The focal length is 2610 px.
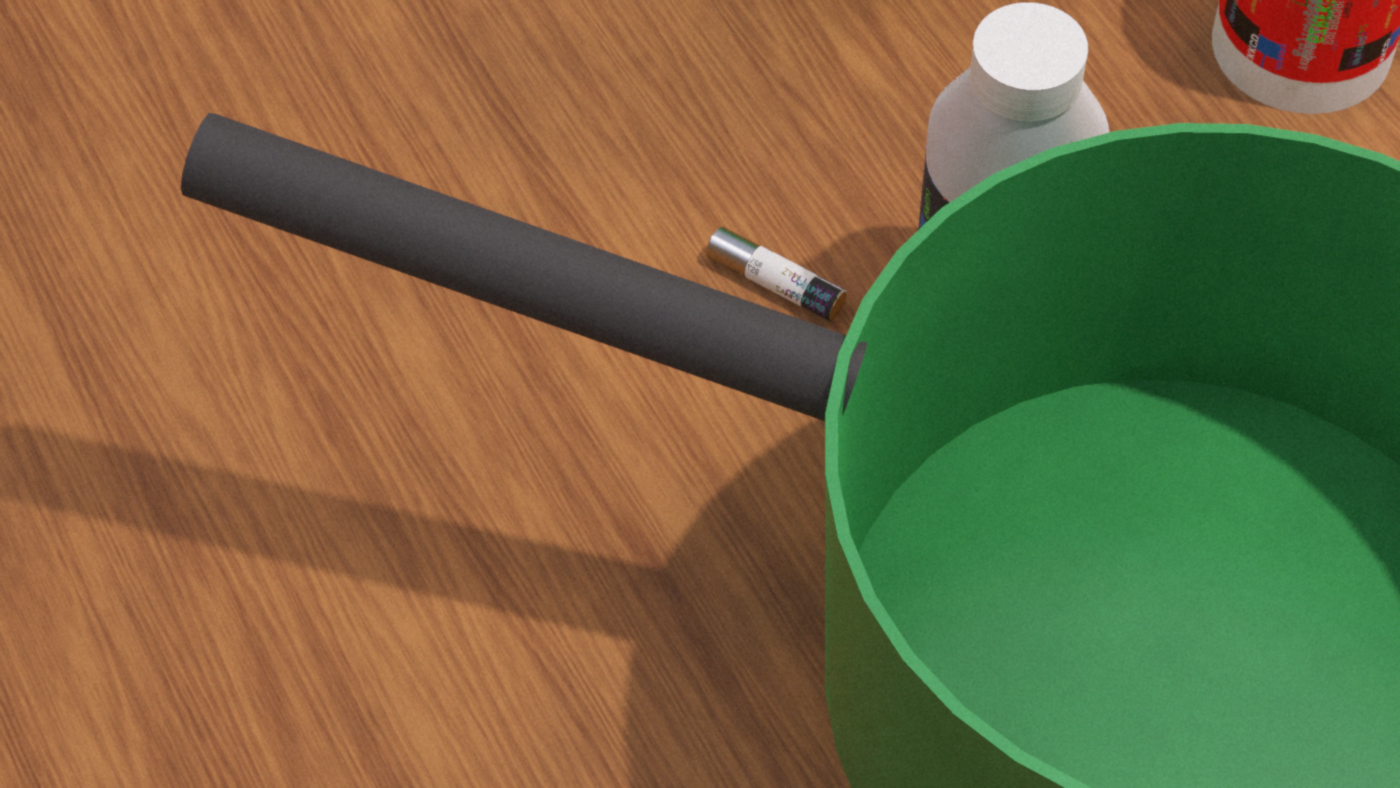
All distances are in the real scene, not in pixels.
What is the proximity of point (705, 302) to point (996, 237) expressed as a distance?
9.1 centimetres

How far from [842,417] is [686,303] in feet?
0.155

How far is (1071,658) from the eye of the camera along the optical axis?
715mm

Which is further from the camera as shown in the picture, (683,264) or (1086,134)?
(683,264)

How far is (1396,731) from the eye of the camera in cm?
70.2

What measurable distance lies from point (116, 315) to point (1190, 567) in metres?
0.326

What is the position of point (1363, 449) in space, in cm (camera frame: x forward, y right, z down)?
(75.0, 19.0, 1.6)

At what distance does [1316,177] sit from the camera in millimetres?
680

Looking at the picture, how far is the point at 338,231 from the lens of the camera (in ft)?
2.097

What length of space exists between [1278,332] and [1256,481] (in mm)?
43

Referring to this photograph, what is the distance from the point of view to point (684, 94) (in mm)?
831

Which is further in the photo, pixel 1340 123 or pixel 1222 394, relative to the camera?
pixel 1340 123

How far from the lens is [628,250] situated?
2.617 feet

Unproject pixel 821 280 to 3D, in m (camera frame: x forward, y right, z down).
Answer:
(0.778, 0.036, -0.034)

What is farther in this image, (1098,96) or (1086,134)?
(1098,96)

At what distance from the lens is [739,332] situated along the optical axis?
2.087 ft

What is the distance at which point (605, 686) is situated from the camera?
2.351 ft
